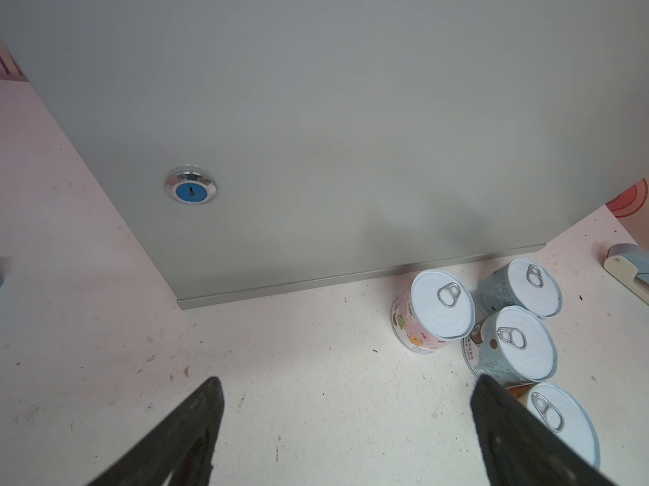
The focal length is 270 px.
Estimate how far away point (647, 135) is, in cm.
24.9
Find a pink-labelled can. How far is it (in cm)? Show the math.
Location: (432, 312)
Edge pixels: (393, 329), (467, 292)
Size in pixels = sqrt((467 - 393)^2 + (329 - 292)^2) = 83 px
True size ≈ 9.3 cm
Distance = focal length * true size / size in pixels = 270 * 9.3 / 83 = 30.3 cm
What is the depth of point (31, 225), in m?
0.29
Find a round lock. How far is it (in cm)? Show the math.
Location: (189, 184)
Edge pixels: (190, 166), (190, 204)
Size in pixels = 204 - 166 = 38 px
True size ≈ 2.2 cm
Distance = focal length * true size / size in pixels = 270 * 2.2 / 38 = 15.6 cm
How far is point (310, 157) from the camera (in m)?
0.17
